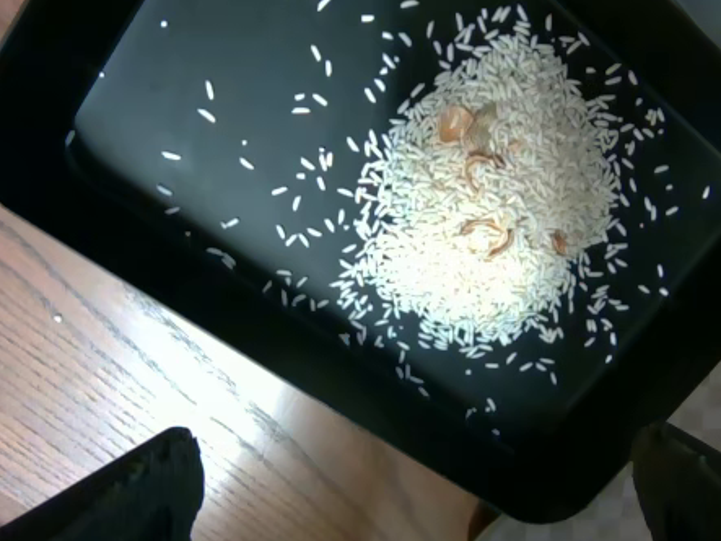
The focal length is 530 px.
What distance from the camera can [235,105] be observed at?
0.704 feet

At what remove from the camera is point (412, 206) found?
0.222m

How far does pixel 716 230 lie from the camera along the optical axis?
0.736 feet

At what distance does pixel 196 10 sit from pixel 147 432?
0.185 metres

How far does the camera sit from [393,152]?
217 mm

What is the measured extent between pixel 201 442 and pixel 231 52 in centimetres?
17.5

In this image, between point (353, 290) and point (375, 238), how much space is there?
0.025 meters

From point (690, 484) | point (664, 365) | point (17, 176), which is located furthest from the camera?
point (664, 365)

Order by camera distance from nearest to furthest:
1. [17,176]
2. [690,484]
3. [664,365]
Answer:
[690,484] < [17,176] < [664,365]

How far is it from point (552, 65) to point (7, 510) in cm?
32.1

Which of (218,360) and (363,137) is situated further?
(218,360)

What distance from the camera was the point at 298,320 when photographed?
23.7 centimetres

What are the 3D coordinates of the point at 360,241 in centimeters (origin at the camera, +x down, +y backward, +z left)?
(-1.2, -22.8, -0.1)

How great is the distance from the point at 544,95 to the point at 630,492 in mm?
206

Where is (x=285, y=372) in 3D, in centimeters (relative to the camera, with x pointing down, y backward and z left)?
(3.9, -20.5, 2.8)

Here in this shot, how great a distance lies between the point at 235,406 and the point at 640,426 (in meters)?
0.182

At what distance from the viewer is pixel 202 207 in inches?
8.89

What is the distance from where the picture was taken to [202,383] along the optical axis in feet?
0.824

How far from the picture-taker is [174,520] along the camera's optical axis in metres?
0.094

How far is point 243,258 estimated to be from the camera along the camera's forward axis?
231 mm

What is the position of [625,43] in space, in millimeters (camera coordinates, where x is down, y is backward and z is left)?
(-90, -198, -105)

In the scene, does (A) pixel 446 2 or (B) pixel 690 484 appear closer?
(B) pixel 690 484
